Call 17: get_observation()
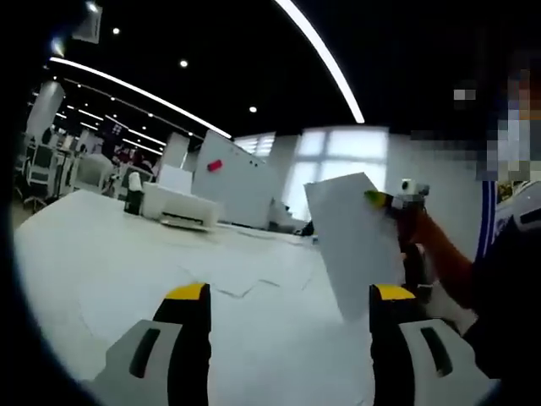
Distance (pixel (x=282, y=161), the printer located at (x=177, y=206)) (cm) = 291.9
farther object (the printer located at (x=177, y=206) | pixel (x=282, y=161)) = pixel (x=282, y=161)
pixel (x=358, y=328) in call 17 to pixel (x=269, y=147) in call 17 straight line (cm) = 386.8
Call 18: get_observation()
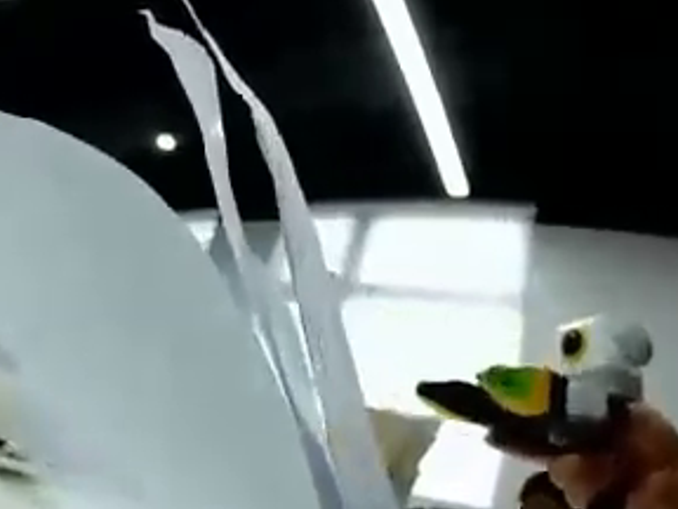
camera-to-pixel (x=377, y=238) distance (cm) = 328.9
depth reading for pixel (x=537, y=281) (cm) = 268.6
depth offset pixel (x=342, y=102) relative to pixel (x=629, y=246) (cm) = 49.1
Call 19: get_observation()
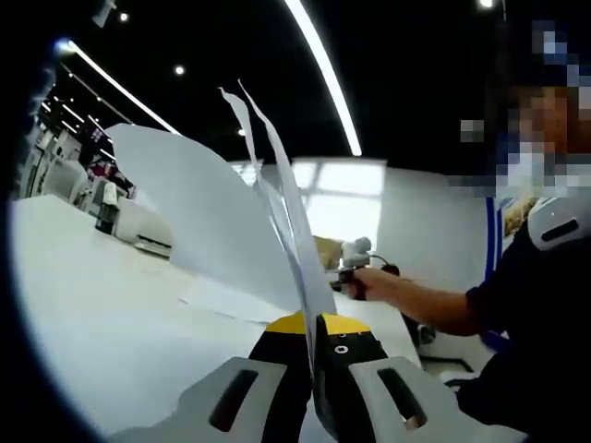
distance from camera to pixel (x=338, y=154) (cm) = 320.6
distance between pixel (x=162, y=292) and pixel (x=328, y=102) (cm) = 282.5
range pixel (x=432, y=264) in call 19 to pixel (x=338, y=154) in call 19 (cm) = 230.4
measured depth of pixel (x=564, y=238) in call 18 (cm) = 274.5
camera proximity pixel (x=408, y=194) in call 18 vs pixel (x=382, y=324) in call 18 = pixel (x=382, y=324) in call 18
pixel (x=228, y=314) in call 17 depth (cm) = 22.7
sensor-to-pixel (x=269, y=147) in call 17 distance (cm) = 379.7
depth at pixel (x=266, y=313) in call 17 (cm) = 26.4
